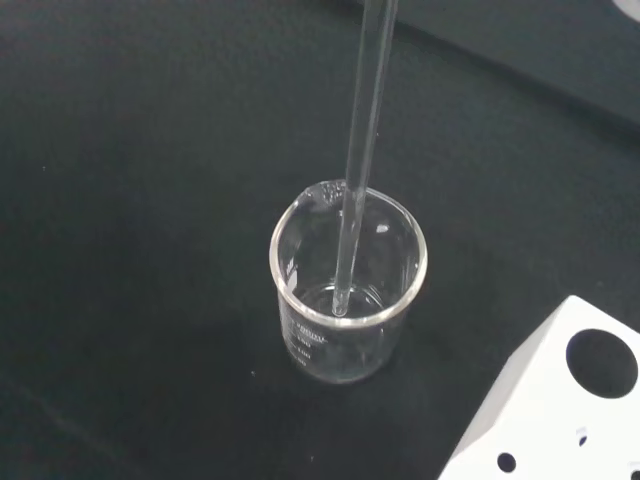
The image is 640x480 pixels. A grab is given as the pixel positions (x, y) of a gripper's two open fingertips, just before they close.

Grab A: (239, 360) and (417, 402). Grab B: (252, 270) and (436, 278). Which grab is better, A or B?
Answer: B

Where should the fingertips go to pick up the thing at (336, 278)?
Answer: [[251, 262], [439, 291]]

